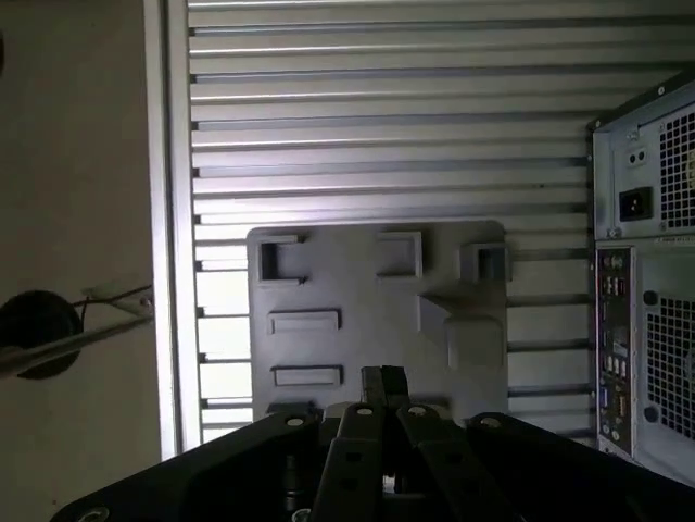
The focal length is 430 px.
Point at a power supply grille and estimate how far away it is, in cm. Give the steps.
Pixel: (677, 136)
Edge pixels: (677, 117), (677, 227)
Apparent span = 227 - 117 = 110 px
Real span ~ 7.4 cm
Distance = focal length * real span / apparent span = 430 * 7.4 / 110 = 28.9 cm
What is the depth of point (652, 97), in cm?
28.8
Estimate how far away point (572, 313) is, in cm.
36.9
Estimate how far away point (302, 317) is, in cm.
34.9
